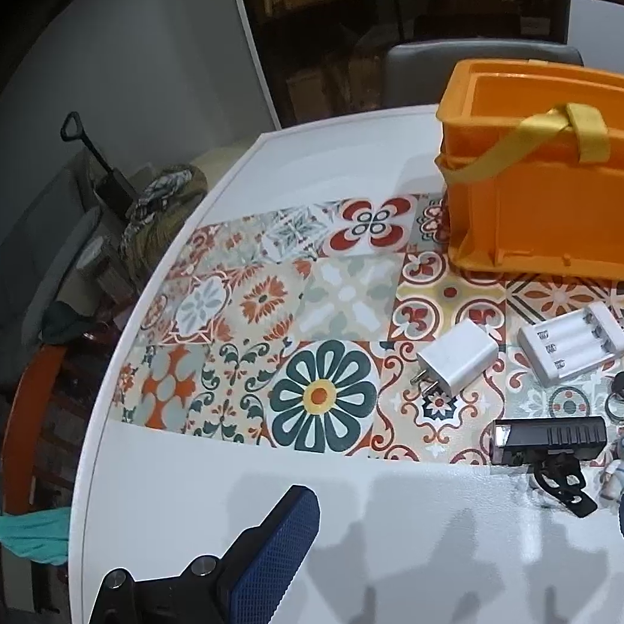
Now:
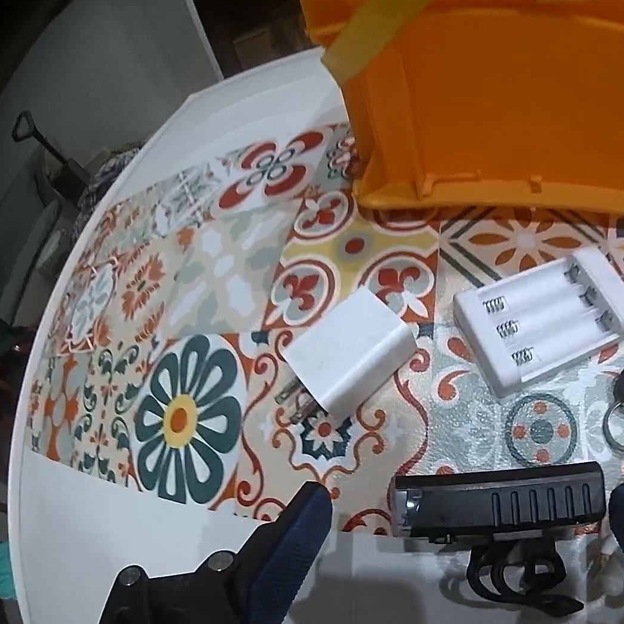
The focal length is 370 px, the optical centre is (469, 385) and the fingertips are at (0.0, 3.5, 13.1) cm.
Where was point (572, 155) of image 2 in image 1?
[590, 243]
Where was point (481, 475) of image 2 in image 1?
[541, 420]
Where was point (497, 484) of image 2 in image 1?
[550, 424]
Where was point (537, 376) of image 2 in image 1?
[568, 375]
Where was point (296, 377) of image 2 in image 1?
[425, 369]
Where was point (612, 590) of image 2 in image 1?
[614, 497]
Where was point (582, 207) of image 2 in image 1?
[596, 276]
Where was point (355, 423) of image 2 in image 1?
[459, 399]
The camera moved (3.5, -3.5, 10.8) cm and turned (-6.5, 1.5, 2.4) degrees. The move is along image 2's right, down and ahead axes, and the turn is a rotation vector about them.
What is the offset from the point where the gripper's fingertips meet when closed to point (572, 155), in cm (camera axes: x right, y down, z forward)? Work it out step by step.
Same point in image 1: (590, 243)
Lens distortion: too large to triangulate
Estimated depth ≈ 15.6 cm
Right of the camera ≈ 5.2 cm
Down from the camera ≈ -11.7 cm
From the fingertips = (right, down, depth) − fingertips = (5.2, -11.7, 15.6) − (0.0, 3.5, 13.1) = (5.2, -15.2, 2.5) cm
Is that point where the fingertips would close? no
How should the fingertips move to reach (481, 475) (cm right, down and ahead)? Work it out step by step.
Same point in image 1: (541, 420)
Lens distortion: small
Corrected for the turn = (541, 420) rotated by (6.5, -1.5, -2.4) degrees = (531, 375)
Parallax in y = 375 − 475 = -100 px
Pixels from centre = 375 − 385 = -10 px
Depth = (focal length × move down − pixels from centre × move ahead) / parallax = (370 × (-3.5) − (-10) × 10.8) / (-100) = (-1295 − (-108)) / (-100) = -1187 / (-100) = 11.9 cm
Right of the camera = (x − centre x) × depth / focal length = (481 − 469) × 11.9 / 370 = 0.4 cm
Down from the camera = (y − centre y) × depth / focal length = (475 − 385) × 11.9 / 370 = 2.9 cm
From the fingertips = (right, down, depth) − fingertips = (0.4, 2.9, 11.9) − (0.0, 3.5, 13.1) = (0.4, -0.6, -1.2) cm
Is that point where the fingertips would close? yes
